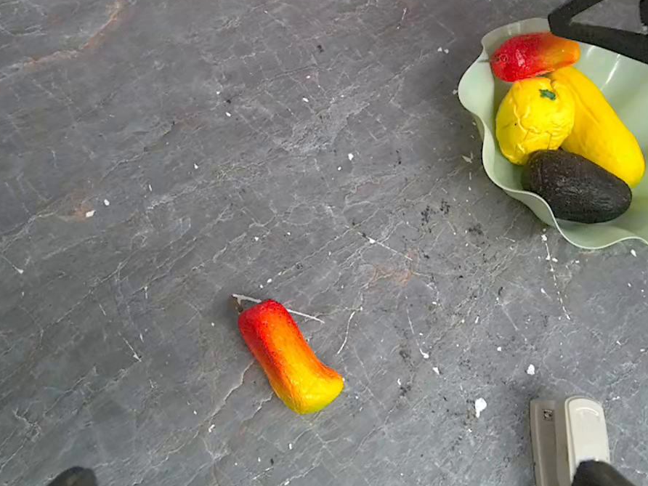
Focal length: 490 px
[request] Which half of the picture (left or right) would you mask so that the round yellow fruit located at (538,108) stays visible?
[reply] left
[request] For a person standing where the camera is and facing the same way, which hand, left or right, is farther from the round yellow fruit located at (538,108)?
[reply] left
